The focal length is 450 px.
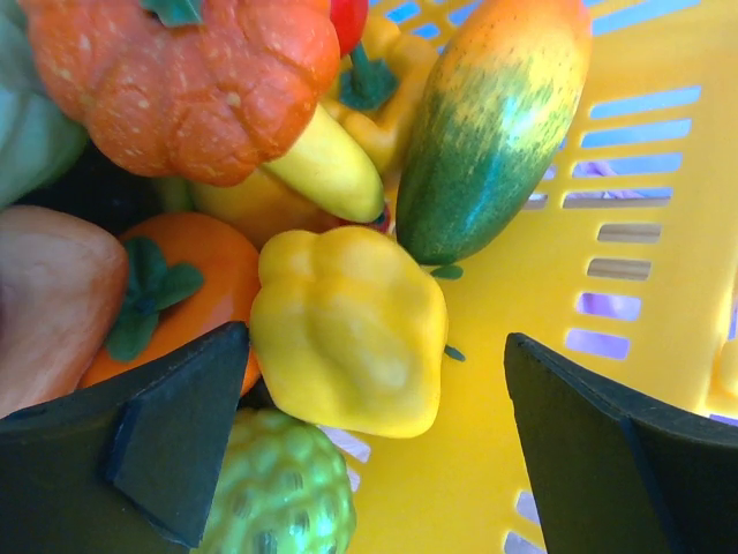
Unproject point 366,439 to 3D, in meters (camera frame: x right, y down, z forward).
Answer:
(-0.005, 0.079, 0.224)

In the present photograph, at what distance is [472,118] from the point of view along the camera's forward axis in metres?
0.165

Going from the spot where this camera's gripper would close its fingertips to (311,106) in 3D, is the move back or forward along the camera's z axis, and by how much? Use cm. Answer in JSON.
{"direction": "back", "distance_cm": 2.0}

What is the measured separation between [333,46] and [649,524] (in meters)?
0.128

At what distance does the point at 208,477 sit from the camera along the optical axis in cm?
11.8

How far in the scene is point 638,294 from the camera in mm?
167

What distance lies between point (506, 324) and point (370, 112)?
0.376ft

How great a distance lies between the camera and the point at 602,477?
0.083 metres

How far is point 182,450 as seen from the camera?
102 mm

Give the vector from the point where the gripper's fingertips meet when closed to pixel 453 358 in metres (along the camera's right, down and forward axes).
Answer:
(0.036, 0.017, 0.055)

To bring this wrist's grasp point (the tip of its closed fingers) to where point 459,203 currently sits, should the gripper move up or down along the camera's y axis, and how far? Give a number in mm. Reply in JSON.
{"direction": "up", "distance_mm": 50}

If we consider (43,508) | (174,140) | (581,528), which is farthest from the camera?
(174,140)

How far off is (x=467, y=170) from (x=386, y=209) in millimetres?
51

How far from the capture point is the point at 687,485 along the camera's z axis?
6.0 centimetres

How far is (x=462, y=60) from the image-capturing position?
0.163 m

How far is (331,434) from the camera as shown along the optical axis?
0.757 ft

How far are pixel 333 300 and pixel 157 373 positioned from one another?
0.056 meters

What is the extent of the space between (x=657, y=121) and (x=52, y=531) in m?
0.229

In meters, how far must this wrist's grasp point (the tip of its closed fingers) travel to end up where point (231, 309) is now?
0.051

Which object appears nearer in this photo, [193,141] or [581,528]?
[581,528]

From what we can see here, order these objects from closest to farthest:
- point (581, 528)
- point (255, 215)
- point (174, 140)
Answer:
1. point (581, 528)
2. point (174, 140)
3. point (255, 215)

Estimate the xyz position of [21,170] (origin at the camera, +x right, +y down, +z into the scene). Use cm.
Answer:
(-10.0, -3.1, 12.5)

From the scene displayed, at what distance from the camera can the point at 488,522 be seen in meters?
0.174

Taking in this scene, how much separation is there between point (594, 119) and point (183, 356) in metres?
0.199

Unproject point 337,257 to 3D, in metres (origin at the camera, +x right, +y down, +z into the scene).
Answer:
(-0.012, -0.007, 0.146)

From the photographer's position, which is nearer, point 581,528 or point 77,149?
point 581,528

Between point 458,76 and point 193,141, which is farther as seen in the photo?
point 458,76
